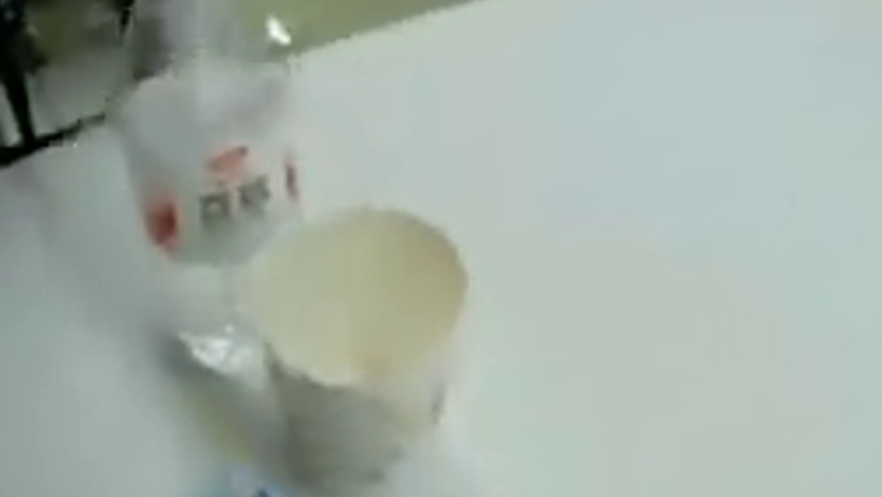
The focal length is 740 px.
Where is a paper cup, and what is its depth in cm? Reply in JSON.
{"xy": [351, 302], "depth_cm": 21.7}
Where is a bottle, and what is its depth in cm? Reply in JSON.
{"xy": [204, 117], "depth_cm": 21.5}
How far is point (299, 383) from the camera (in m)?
0.198
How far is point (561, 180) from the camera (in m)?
0.395
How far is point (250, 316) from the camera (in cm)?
20.6
